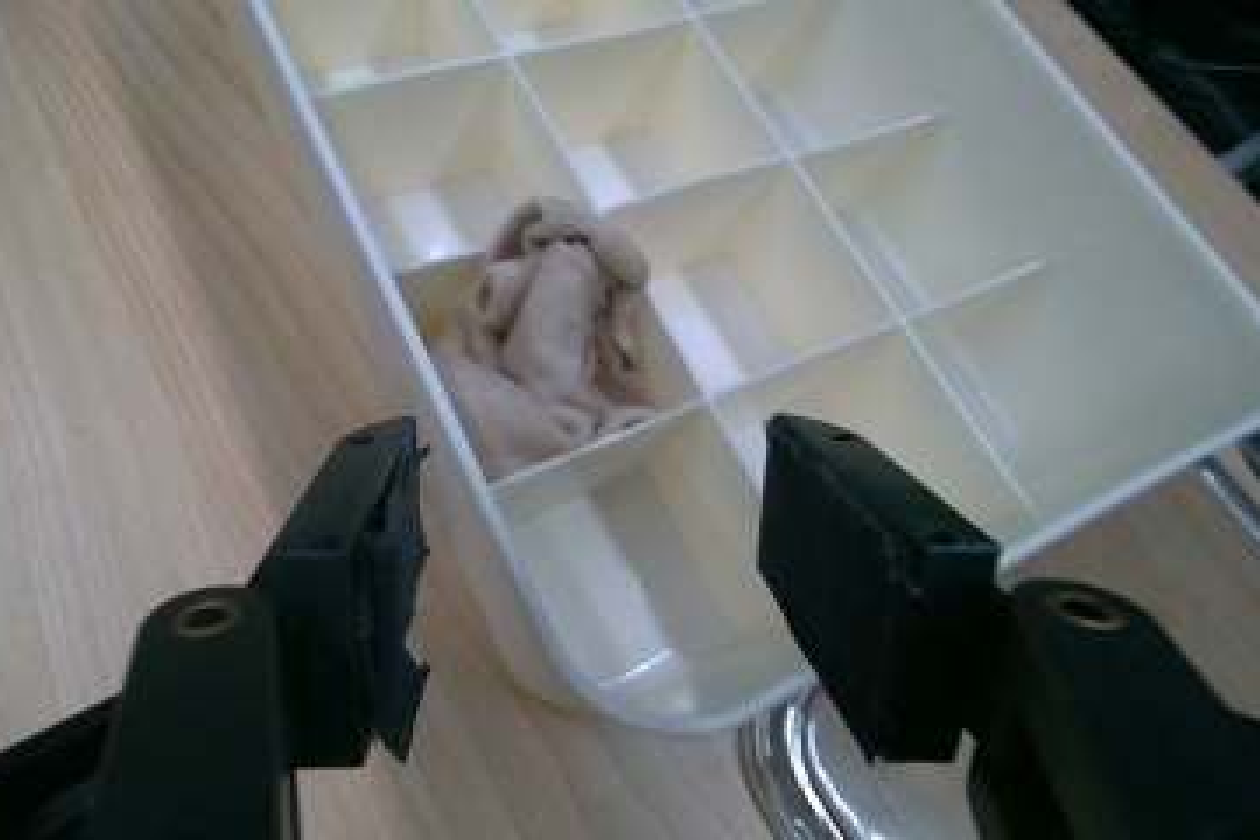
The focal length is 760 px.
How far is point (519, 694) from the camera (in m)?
0.196
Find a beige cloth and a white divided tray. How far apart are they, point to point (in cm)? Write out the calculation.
Beige cloth: at (537, 358), depth ~ 17.7 cm
White divided tray: at (810, 236), depth ~ 22.5 cm
Gap in the image plane ~ 9.1 cm
Depth gap = 22.5 - 17.7 = 4.8 cm
Distance = sqrt(gap in the image plane**2 + depth gap**2) = sqrt(9.1**2 + 4.8**2) = 10.3 cm
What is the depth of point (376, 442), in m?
0.095
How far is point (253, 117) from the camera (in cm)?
25.3
